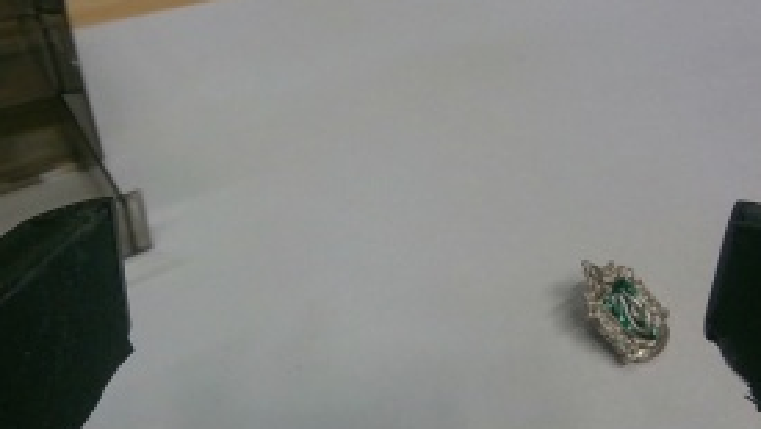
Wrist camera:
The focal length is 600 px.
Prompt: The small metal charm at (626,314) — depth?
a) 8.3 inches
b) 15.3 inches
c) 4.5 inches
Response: a

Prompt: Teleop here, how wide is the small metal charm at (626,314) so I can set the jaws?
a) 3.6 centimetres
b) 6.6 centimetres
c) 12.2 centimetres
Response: a

